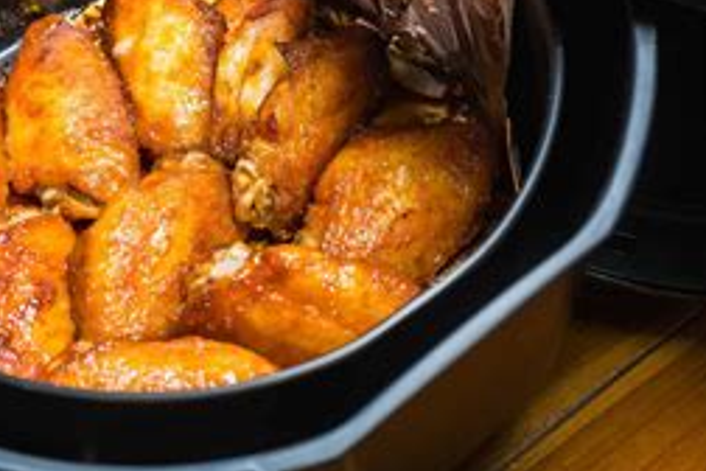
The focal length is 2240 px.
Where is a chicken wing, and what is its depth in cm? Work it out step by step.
Position in the image: (158, 365)
Edge pixels: (49, 377), (273, 365)
Size in the image = √((273 − 49)² + (377 − 365)²) = 224 px
Actual size ≈ 6.8 cm
Depth = focal length × actual size / size in the image = 2240 × 6.8 / 224 = 68.0 cm
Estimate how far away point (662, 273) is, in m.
0.752
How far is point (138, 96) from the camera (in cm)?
79.5
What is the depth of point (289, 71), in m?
0.780
